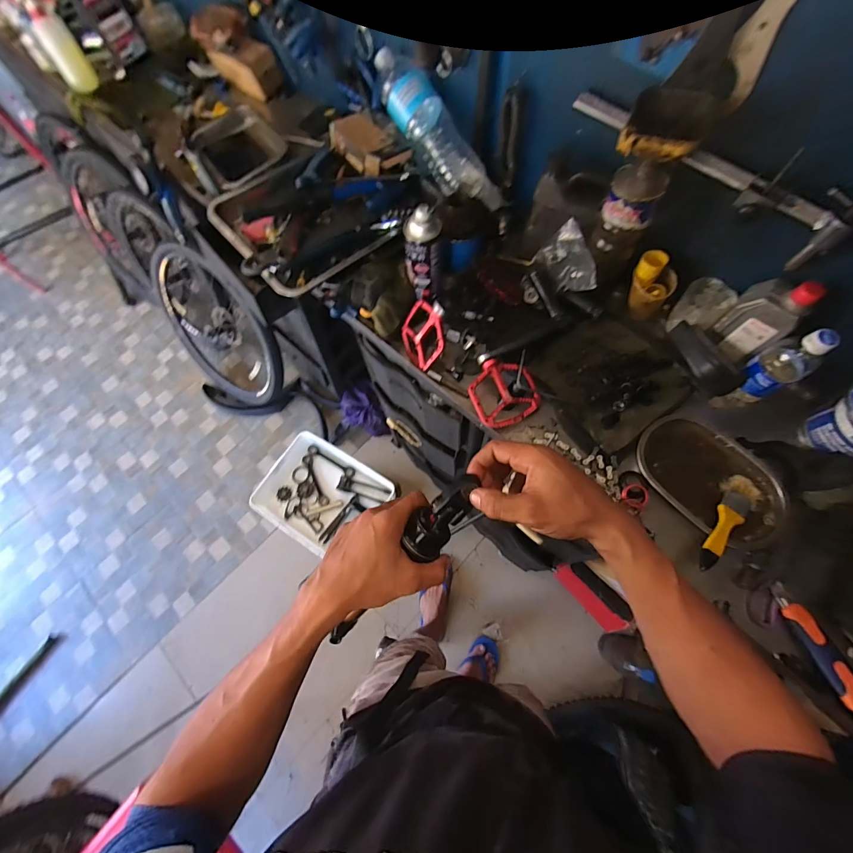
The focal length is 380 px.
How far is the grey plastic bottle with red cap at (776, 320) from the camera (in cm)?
59.0
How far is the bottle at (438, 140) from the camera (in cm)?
75.7
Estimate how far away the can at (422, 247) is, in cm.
67.7
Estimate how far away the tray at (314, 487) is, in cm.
105.6
